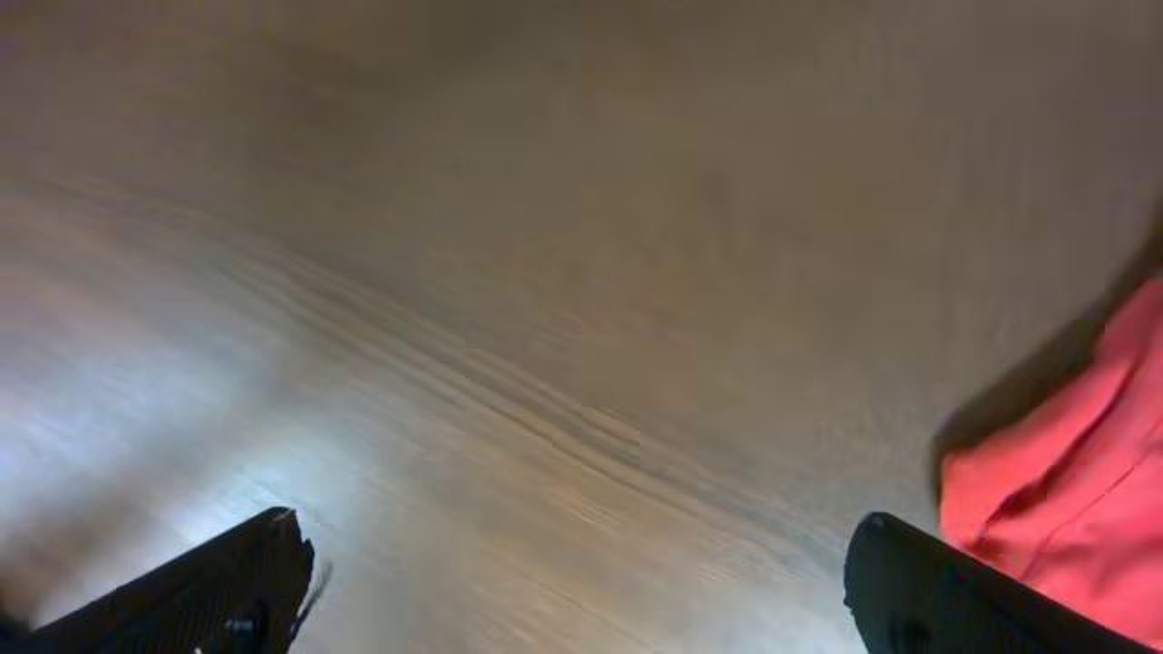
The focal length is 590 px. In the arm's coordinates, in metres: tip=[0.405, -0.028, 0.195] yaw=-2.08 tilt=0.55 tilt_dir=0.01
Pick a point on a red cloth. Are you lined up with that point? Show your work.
Red cloth: pixel (1085, 487)
Going straight down, the gripper lands at: (699, 411)
Offset right in the picture ≈ 0.150 m
Offset up in the picture ≈ -0.023 m
Picture right, in the arm's axes = (cos(yaw), sin(yaw)) = (cos(-2.08), sin(-2.08)) = (-0.487, -0.873)
Picture up, in the arm's axes = (-sin(yaw), cos(yaw)) = (0.873, -0.487)
Move = offset right × picture right + offset up × picture up = 0.150 × (-0.487, -0.873) + (-0.023) × (0.873, -0.487) = (-0.093, -0.120) m
Target = tip + move = (0.405, -0.028) + (-0.093, -0.120) = (0.312, -0.148) m
Distance to move = √((-0.093)² + (-0.120)²) = 0.152 m
Lined up (within 0.02 m)? 0.152 ≥ 0.02, so no
